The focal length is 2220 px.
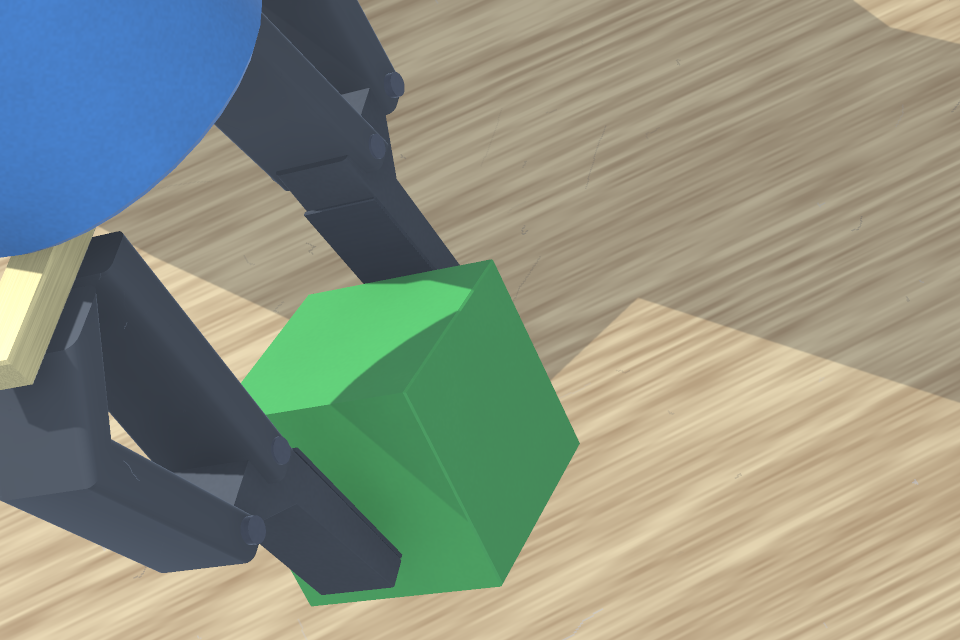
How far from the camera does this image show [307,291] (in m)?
0.523

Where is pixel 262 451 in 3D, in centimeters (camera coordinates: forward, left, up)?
(35.2, 3.4, -2.1)

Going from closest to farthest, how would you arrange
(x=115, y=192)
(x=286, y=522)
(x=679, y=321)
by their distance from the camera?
(x=115, y=192)
(x=286, y=522)
(x=679, y=321)

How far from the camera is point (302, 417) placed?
0.383 metres

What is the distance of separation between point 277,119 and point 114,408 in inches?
2.46

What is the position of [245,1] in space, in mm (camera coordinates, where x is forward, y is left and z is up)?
(331, 35, 47)

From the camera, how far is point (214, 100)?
0.323 metres

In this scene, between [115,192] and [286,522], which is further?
[286,522]

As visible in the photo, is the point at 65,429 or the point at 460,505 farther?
the point at 460,505

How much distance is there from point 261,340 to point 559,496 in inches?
3.12

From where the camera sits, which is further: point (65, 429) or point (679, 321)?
point (679, 321)

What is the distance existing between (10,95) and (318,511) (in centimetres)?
9.5

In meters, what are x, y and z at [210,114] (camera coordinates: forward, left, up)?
(0.323, 0.039, 0.030)

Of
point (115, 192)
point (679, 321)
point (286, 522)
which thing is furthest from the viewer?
point (679, 321)

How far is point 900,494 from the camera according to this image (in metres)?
0.497

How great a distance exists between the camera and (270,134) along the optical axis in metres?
0.389

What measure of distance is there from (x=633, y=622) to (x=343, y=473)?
0.120m

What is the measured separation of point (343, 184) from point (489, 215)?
13.8 centimetres

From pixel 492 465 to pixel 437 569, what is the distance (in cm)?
2.1

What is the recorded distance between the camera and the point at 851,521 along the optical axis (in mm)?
494

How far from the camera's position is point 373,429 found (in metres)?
0.378

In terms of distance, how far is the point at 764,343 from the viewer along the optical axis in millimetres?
514

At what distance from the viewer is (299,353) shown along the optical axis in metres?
0.402
